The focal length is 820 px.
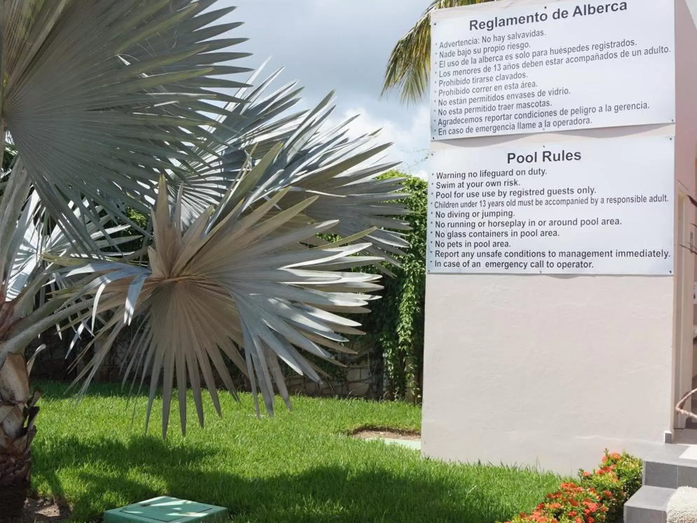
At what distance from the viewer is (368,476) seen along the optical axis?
19.2 ft

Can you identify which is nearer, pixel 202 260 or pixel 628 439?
pixel 202 260

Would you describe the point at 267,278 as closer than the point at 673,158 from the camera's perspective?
Yes

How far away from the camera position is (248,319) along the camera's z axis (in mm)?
3843

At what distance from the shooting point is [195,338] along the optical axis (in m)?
4.24

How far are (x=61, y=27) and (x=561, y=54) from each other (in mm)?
4112

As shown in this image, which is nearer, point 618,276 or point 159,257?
point 159,257

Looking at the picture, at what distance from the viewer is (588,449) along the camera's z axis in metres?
6.33

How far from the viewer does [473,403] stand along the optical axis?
266 inches

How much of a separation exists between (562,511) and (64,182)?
11.0ft

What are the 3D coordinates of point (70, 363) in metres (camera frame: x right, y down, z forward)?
(-4.16, 1.52, 12.32)

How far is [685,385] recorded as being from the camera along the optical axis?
6.74m

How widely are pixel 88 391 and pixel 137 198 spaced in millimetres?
7086

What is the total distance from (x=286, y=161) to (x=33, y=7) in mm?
2014

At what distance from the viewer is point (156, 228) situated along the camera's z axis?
3849 millimetres

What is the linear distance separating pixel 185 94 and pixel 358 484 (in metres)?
2.83

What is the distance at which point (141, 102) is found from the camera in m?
4.10

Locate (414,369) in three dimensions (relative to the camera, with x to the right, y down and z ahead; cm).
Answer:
(82, 133, 1013)

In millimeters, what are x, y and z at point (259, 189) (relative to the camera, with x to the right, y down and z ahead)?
(-453, -367, 4204)

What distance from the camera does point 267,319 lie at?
3.77m

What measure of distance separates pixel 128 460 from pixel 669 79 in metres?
4.99
